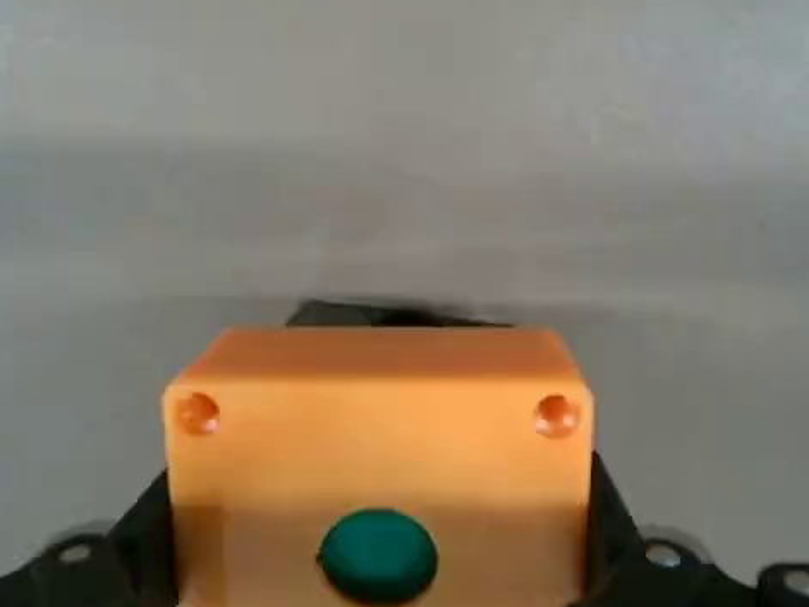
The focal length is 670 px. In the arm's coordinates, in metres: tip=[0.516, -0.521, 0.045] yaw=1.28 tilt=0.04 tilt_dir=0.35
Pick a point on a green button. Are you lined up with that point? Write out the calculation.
Green button: at (377, 551)
Spot straight below the gripper: (393, 466)
Error right in the image ≈ -0.002 m
Error up in the image ≈ 0.003 m
Image right, in the arm's axes = (cos(yaw), sin(yaw)) = (cos(1.28), sin(1.28)) = (0.287, 0.958)
Image up, in the arm's axes = (-sin(yaw), cos(yaw)) = (-0.958, 0.287)
Move = error right · image right + error up · image up = -0.002 · (0.287, 0.958) + 0.003 · (-0.958, 0.287) = (-0.003, -0.001) m
Goal = tip + move = (0.516, -0.521) + (-0.003, -0.001) = (0.513, -0.522) m
Length of the move = √((-0.003)² + (-0.001)²) = 0.003 m
Lined up (within 0.02 m)? 0.003 < 0.02, so yes
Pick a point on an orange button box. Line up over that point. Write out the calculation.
Orange button box: at (377, 447)
Spot straight below the gripper: (393, 466)
Error right in the image ≈ -0.002 m
Error up in the image ≈ 0.023 m
Image right, in the arm's axes = (cos(yaw), sin(yaw)) = (cos(1.28), sin(1.28)) = (0.287, 0.958)
Image up, in the arm's axes = (-sin(yaw), cos(yaw)) = (-0.958, 0.287)
Move = error right · image right + error up · image up = -0.002 · (0.287, 0.958) + 0.023 · (-0.958, 0.287) = (-0.023, 0.005) m
Goal = tip + move = (0.516, -0.521) + (-0.023, 0.005) = (0.493, -0.516) m
Length of the move = √((-0.023)² + 0.005²) = 0.024 m
Lined up before moving (within 0.02 m)? 0.024 ≥ 0.02, so no
